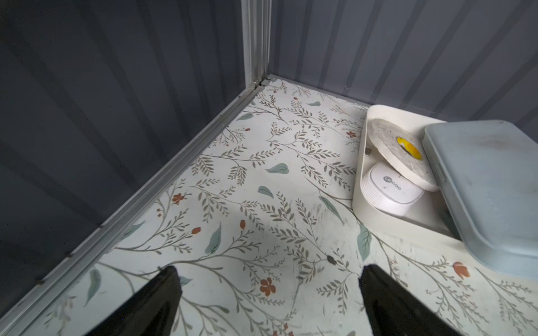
What's the approach-axis offset to the flower sticker at x=266, y=288 from the fingertips?
4.7cm
Up or down, and how much, to bring the fingers in line with the flower sticker at x=266, y=288 in the wrist camera picture?
down: 8.5cm
